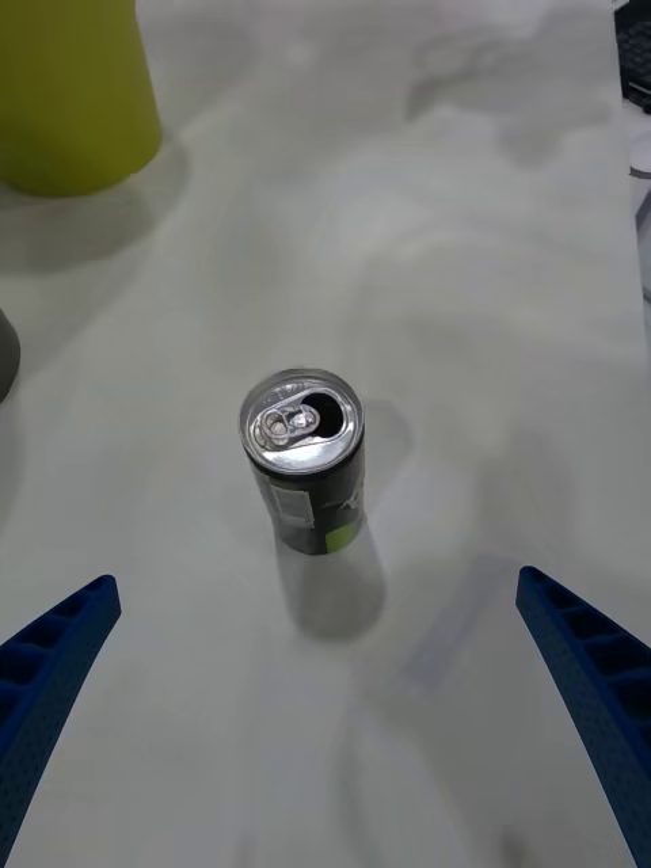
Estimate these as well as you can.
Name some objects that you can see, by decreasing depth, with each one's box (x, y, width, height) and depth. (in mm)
1. yellow-green container: [0, 0, 161, 197], 424 mm
2. black soda can: [239, 369, 126, 186], 221 mm

